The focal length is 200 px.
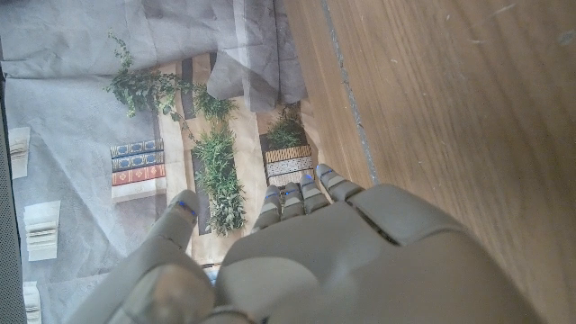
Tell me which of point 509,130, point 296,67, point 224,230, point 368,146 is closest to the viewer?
point 509,130

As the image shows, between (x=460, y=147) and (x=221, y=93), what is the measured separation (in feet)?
1.68

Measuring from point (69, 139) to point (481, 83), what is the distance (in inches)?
31.40

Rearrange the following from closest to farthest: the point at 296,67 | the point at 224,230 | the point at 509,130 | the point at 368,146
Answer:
1. the point at 509,130
2. the point at 368,146
3. the point at 224,230
4. the point at 296,67

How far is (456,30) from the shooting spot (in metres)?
0.11

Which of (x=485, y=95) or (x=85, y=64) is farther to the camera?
(x=85, y=64)

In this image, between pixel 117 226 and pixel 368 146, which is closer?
pixel 368 146

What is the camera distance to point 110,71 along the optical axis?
578 millimetres

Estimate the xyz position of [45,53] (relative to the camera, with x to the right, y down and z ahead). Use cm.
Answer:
(-67.4, -29.4, 57.2)

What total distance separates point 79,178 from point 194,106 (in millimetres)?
343

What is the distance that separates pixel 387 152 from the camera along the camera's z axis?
0.705ft

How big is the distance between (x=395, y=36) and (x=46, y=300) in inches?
31.94

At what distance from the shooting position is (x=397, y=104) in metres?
0.18

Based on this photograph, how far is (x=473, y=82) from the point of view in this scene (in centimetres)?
11.0

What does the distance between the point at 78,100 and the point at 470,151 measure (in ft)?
2.62

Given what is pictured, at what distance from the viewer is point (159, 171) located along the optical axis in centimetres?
51.3

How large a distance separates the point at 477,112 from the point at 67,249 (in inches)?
30.16

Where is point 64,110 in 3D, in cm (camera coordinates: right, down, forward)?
(-59.3, -14.0, 54.6)

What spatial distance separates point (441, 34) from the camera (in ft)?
0.40

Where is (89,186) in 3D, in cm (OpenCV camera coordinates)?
(-49.6, 4.7, 51.6)

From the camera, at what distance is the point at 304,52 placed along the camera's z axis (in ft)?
1.53

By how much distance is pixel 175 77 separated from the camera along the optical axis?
1.788 ft

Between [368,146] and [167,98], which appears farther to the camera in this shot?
[167,98]
